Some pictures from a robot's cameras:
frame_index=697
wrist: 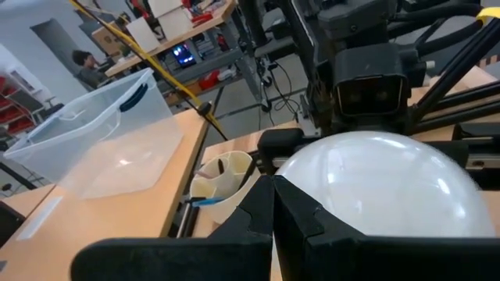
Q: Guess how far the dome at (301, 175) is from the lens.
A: 0.126 m
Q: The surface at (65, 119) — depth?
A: 0.928 m
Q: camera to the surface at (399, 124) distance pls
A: 0.213 m
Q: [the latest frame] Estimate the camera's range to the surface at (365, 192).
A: 0.116 m
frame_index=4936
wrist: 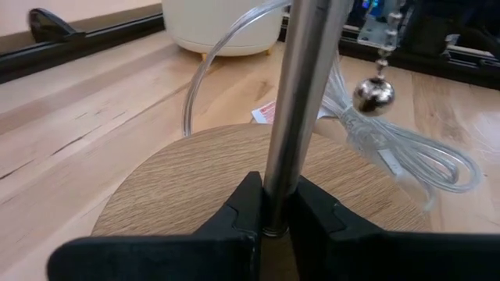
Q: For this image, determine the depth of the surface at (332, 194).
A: 0.116 m
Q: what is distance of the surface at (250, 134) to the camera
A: 0.144 m
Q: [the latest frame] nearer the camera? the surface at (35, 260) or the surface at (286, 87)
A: the surface at (286, 87)
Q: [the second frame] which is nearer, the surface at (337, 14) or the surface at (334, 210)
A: the surface at (337, 14)
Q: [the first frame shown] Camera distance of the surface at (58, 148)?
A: 0.690 m
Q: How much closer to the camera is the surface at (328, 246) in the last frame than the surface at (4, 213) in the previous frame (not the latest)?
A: 0.864 m
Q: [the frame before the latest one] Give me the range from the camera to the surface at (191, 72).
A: 1.991 m
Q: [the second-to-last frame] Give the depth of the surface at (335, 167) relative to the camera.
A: 0.126 m
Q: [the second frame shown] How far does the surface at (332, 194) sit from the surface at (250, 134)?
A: 0.055 m
